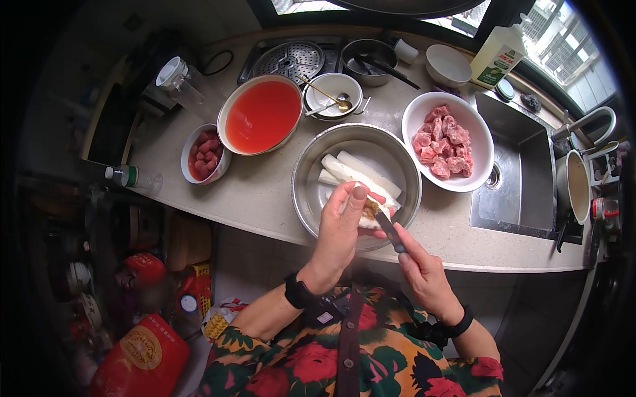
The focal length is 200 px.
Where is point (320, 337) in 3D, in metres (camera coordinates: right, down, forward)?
(-0.006, 0.179, 0.216)

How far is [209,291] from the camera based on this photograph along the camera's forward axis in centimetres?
119.5

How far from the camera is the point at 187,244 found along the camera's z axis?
0.95m

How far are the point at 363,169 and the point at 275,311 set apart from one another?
0.981ft

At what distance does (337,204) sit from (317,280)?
103mm

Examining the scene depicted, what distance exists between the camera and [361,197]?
24.5 centimetres

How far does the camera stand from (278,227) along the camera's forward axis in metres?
0.44

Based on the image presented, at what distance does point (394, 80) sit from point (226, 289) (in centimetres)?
156.5

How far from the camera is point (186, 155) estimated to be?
428 mm

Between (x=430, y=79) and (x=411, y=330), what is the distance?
0.57 metres

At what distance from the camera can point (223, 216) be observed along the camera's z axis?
460 mm

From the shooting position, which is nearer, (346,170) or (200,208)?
(346,170)

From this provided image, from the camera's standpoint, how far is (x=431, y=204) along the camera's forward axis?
1.301 feet

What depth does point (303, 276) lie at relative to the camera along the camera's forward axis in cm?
25.0

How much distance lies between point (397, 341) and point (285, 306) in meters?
0.16

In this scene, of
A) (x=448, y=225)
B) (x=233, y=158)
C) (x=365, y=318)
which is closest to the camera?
(x=365, y=318)

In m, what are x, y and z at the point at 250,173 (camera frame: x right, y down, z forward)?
(-0.179, -0.058, 0.461)

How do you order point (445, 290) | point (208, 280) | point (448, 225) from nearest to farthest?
point (445, 290)
point (448, 225)
point (208, 280)

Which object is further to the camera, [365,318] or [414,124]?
[414,124]

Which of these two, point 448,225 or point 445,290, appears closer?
point 445,290

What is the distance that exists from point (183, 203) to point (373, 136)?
533mm

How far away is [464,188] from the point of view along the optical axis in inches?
13.22

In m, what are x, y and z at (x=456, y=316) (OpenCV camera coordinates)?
(0.187, 0.170, 0.207)
